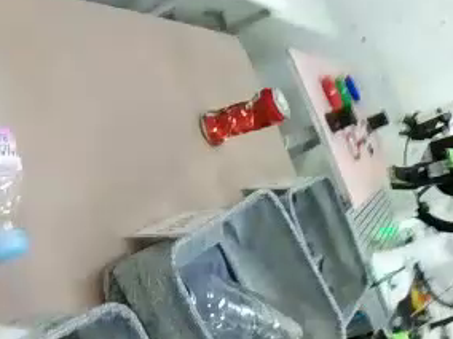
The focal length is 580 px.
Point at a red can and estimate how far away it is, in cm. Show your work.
Pixel: (268, 110)
Opposite edges: (203, 130), (286, 101)
Apparent span = √((286 - 203)² + (130 - 101)²) = 88 px
Real span ≈ 12.8 cm
Depth = focal length × real span / apparent span = 580 × 12.8 / 88 = 84.4 cm
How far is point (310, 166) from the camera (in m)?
2.943
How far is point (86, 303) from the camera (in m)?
0.511
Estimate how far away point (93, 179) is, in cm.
58.3
